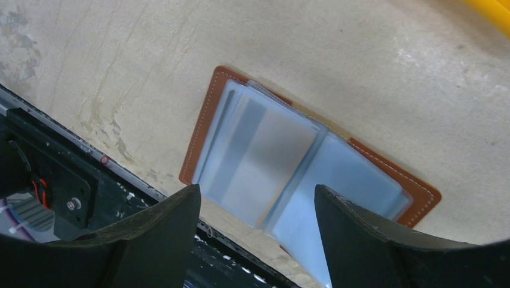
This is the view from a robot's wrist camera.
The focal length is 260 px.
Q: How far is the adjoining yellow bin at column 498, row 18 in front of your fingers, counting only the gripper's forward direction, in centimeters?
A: 2.6 centimeters
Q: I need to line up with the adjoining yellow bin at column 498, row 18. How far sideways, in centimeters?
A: right: 9.8 centimeters
